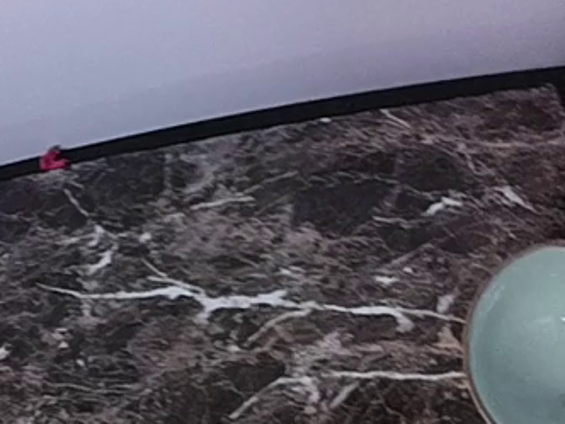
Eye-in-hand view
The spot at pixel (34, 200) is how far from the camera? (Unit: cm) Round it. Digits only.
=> 47
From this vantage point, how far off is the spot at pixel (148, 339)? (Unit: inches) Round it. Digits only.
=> 15
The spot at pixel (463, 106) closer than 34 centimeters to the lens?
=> No
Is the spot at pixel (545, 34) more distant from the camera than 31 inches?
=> No
